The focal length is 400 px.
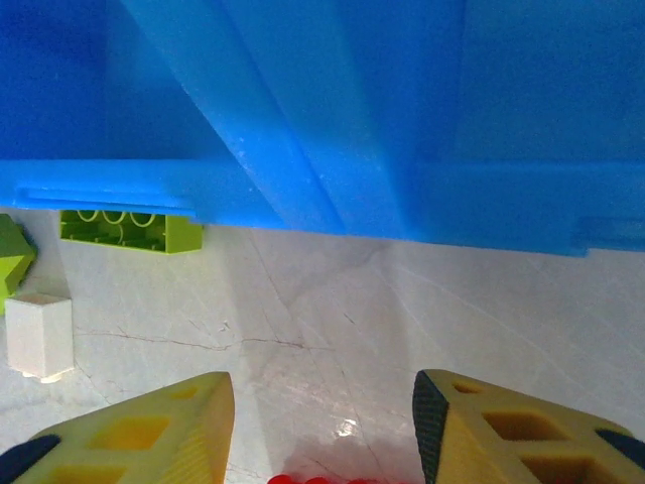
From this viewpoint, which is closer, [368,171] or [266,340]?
[368,171]

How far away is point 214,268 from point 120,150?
7.0cm

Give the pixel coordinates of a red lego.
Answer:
[323,482]

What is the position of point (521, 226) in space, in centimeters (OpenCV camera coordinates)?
(3.4, -0.3, 6.7)

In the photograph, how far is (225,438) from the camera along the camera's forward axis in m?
0.09

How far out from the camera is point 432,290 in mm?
129

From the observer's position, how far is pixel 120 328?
19.4 centimetres

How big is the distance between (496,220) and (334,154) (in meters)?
0.03

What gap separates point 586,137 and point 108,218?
0.17 metres

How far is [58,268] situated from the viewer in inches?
8.28

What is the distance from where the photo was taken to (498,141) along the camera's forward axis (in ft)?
0.38

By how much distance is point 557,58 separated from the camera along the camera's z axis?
0.352 feet

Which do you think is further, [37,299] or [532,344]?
[37,299]

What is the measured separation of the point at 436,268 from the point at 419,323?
0.063 ft

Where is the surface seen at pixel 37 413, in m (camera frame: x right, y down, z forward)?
(-0.163, 0.099, 0.229)

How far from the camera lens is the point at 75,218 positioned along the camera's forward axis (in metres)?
0.17

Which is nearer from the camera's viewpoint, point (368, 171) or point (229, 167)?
point (368, 171)

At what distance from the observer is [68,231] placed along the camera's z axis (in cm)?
17.0
